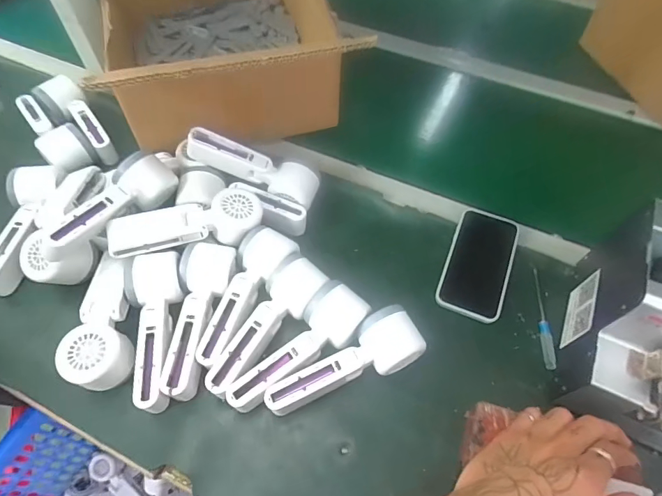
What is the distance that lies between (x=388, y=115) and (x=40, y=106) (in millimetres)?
974

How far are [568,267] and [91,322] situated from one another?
551mm

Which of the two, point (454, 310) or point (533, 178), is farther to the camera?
point (533, 178)

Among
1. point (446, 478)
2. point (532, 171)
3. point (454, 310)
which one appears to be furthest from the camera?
point (532, 171)

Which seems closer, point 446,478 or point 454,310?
point 446,478

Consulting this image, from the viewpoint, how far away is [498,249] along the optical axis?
0.513 m

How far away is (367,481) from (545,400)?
204mm

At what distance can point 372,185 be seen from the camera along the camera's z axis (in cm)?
58.7

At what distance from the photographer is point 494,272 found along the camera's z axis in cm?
50.2

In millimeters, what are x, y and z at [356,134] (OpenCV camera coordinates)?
(86, -388, 1425)

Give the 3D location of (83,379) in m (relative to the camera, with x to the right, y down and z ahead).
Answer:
(-0.230, 0.122, 0.386)

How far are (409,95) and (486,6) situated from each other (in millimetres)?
310

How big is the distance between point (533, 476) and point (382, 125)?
1.198 meters

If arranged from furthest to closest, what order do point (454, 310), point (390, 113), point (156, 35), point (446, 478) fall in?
point (390, 113) → point (156, 35) → point (454, 310) → point (446, 478)

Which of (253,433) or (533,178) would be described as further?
(533,178)

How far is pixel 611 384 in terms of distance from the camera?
37.5cm

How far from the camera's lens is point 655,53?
2.404 ft

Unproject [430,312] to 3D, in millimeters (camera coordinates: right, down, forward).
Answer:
(114, 75, 481)

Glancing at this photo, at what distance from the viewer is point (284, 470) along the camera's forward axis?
395 millimetres

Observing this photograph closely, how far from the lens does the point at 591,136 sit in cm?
89.8

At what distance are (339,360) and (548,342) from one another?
0.243 m

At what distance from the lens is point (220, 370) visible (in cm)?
40.5

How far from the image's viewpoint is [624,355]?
0.386 metres
